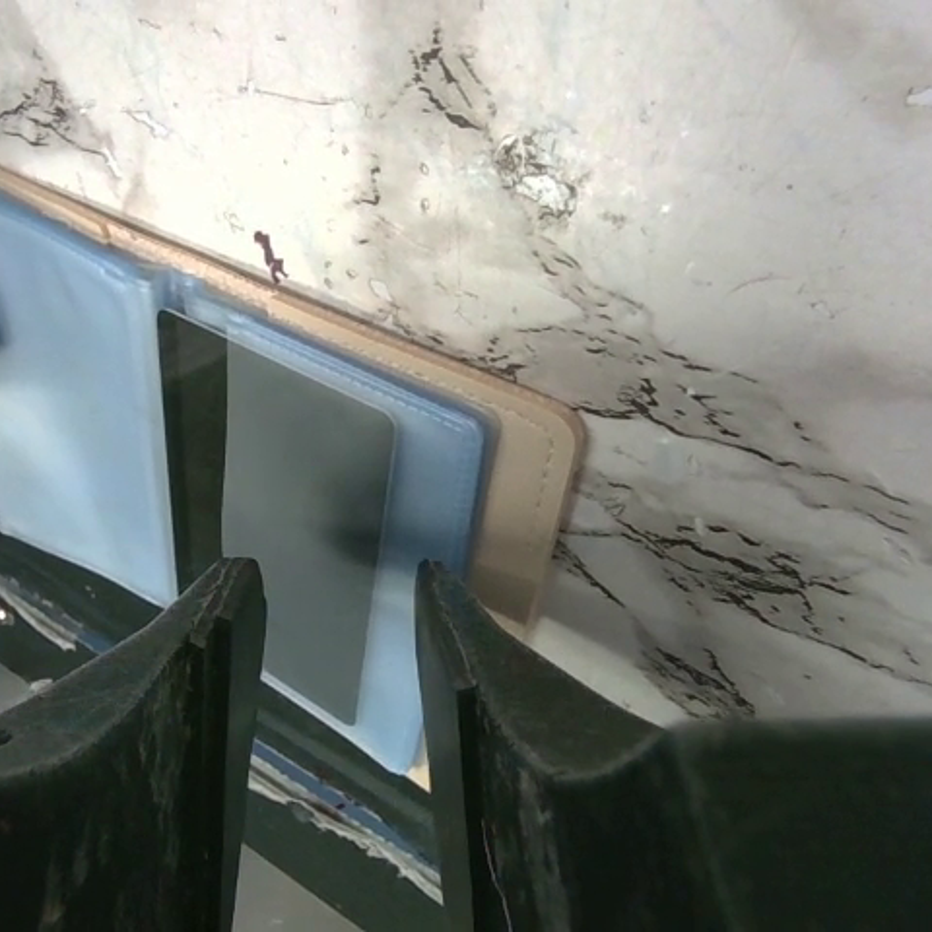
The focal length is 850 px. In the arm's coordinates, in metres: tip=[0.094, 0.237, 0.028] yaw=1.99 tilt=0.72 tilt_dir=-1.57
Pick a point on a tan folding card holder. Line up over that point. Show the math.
Tan folding card holder: at (540, 432)
Spot straight below the gripper: (371, 549)
Gap right in the picture ≈ 0.028 m
Gap up in the picture ≈ 0.033 m
Picture right, in the arm's axes = (cos(yaw), sin(yaw)) = (cos(1.99), sin(1.99)) = (-0.407, 0.913)
Picture up, in the arm's axes = (-sin(yaw), cos(yaw)) = (-0.913, -0.407)
Move = gap right × picture right + gap up × picture up = 0.028 × (-0.407, 0.913) + 0.033 × (-0.913, -0.407) = (-0.042, 0.012) m
Goal = tip + move = (0.094, 0.237) + (-0.042, 0.012) = (0.052, 0.249) m
Length of the move = √((-0.042)² + 0.012²) = 0.044 m
Lined up before the move (within 0.02 m)? 0.044 ≥ 0.02, so no
